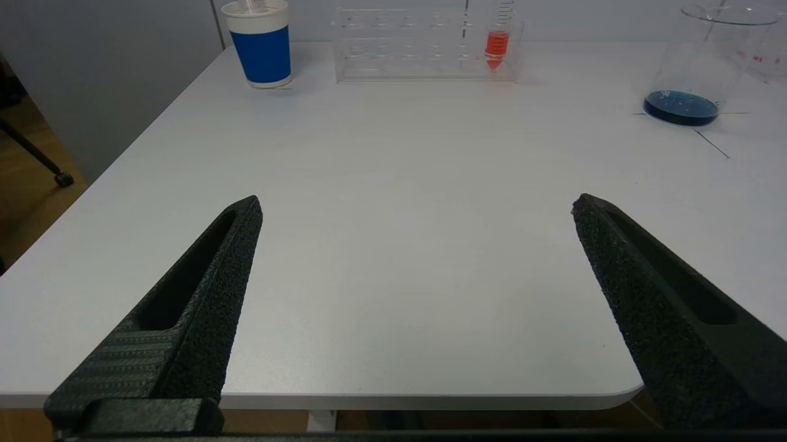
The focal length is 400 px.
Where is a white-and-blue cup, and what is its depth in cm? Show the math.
Position in the image: (258, 28)
Edge pixels: (235, 45), (288, 42)
Size in the image = sqrt((288 - 235)**2 + (45 - 42)**2) = 53 px
Actual size ~ 6.4 cm
Distance = focal length * actual size / size in the image = 400 * 6.4 / 53 = 48.3 cm
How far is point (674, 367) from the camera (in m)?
0.076
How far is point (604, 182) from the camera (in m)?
0.349
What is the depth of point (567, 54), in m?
0.608
